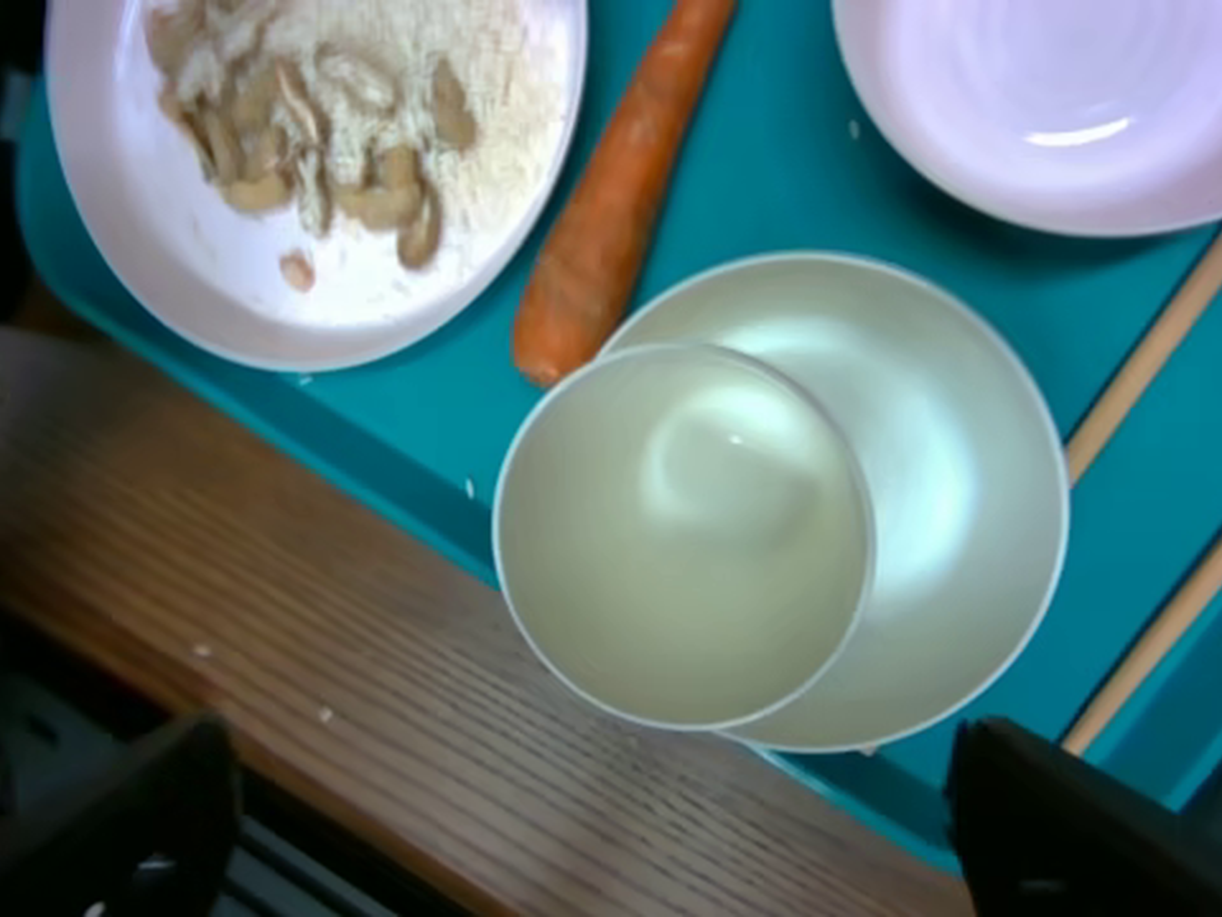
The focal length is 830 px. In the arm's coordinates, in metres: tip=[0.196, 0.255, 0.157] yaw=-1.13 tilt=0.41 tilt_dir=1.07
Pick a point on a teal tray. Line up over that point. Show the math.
Teal tray: pixel (790, 179)
Where the gripper would land: (699, 570)
Offset right in the image ≈ 0.015 m
Offset up in the image ≈ 0.098 m
Image right, in the arm's axes = (cos(yaw), sin(yaw)) = (cos(-1.13), sin(-1.13)) = (0.427, -0.904)
Image up, in the arm's axes = (-sin(yaw), cos(yaw)) = (0.904, 0.427)
Move = offset right × image right + offset up × image up = 0.015 × (0.427, -0.904) + 0.098 × (0.904, 0.427) = (0.095, 0.028) m
New position = tip + move = (0.196, 0.255) + (0.095, 0.028) = (0.291, 0.283) m
Distance to move = √(0.095² + 0.028²) = 0.099 m
Lined up before moving (within 0.02 m)? 0.099 ≥ 0.02, so no
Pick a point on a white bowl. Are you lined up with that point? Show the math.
White bowl: pixel (683, 518)
Where the gripper would land: (699, 570)
Offset right in the image ≈ -0.004 m
Offset up in the image ≈ 0.011 m
Image right, in the arm's axes = (cos(yaw), sin(yaw)) = (cos(-1.13), sin(-1.13)) = (0.427, -0.904)
Image up, in the arm's axes = (-sin(yaw), cos(yaw)) = (0.904, 0.427)
Move = offset right × image right + offset up × image up = -0.004 × (0.427, -0.904) + 0.011 × (0.904, 0.427) = (0.008, 0.008) m
New position = tip + move = (0.196, 0.255) + (0.008, 0.008) = (0.204, 0.263) m
Distance to move = √(0.008² + 0.008²) = 0.011 m
Lined up (within 0.02 m)? 0.011 < 0.02, so yes
